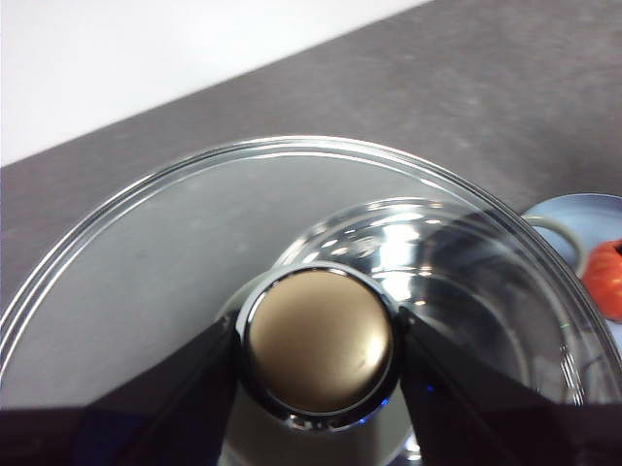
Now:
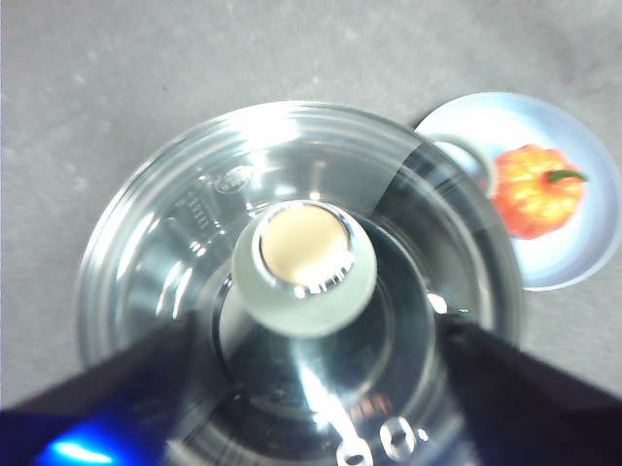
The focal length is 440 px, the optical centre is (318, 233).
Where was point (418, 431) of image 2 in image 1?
moved
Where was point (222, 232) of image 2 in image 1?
hidden
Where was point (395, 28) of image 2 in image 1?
[504, 138]
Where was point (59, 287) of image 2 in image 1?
hidden
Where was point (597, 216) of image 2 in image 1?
out of view
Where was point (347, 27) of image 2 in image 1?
[462, 136]
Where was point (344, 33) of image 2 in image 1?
[459, 140]
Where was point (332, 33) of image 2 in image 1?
[449, 140]
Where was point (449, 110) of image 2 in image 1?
[552, 205]
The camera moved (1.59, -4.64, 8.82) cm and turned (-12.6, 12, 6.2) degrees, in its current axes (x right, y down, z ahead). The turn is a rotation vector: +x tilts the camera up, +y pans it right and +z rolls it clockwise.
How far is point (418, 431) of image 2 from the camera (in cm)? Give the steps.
Match in image 1: it moved, so can't triangulate
Estimated depth ~ 7.5 cm
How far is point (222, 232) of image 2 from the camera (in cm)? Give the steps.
Match in image 1: hidden, so can't triangulate
Estimated depth ~ 31.1 cm
